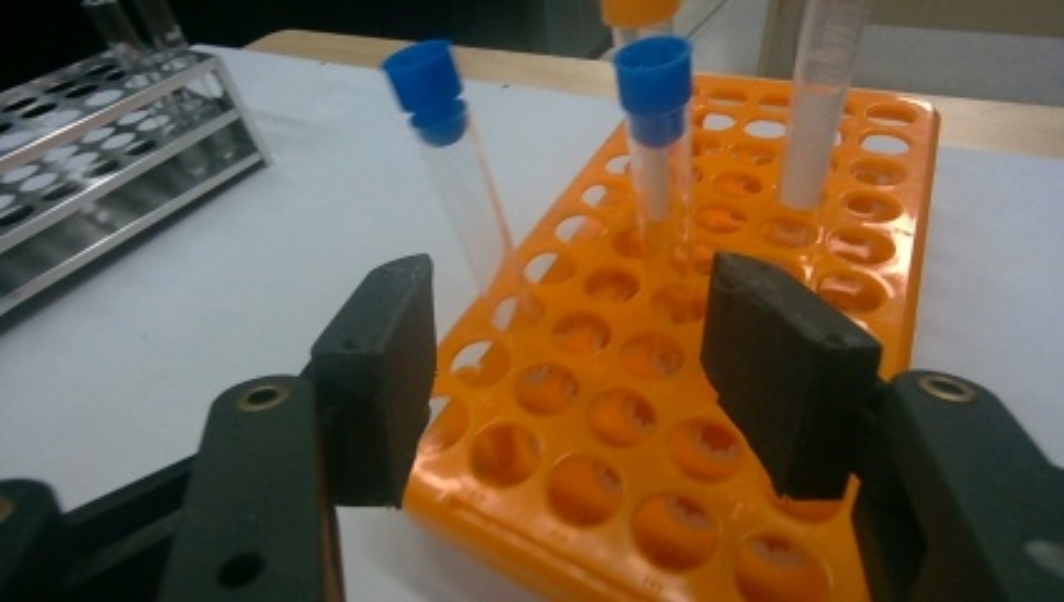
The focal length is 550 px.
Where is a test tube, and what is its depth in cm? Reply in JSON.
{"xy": [829, 76], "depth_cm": 16.0}
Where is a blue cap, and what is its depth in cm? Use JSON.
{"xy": [420, 68], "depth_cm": 11.8}
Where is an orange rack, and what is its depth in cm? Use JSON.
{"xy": [588, 477], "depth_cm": 13.3}
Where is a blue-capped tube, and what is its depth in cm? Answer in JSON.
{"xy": [651, 61], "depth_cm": 11.7}
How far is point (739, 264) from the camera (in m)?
0.094
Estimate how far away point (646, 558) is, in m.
0.118
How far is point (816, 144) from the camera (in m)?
0.175
